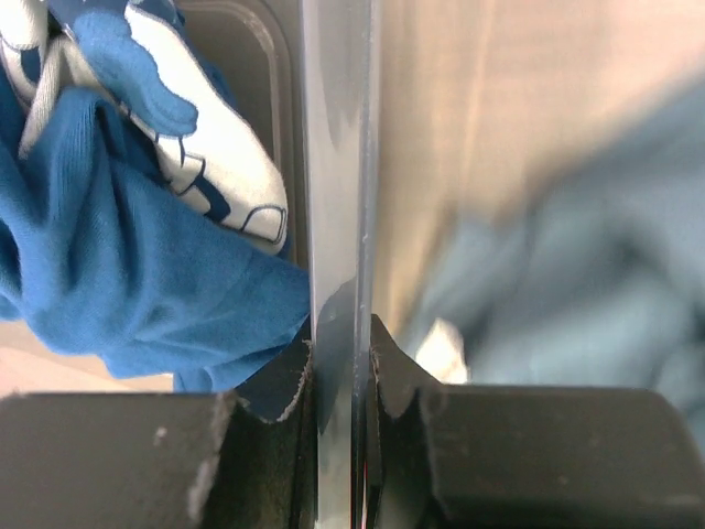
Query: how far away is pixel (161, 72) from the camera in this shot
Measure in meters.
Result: approximately 0.116 m
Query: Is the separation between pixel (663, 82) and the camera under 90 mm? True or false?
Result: false
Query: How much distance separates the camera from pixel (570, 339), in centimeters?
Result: approximately 16.8 cm
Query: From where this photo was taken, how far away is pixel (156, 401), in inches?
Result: approximately 1.3 in
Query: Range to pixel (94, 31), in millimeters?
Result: approximately 110 mm
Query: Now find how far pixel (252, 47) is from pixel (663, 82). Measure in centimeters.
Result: approximately 14.6 cm
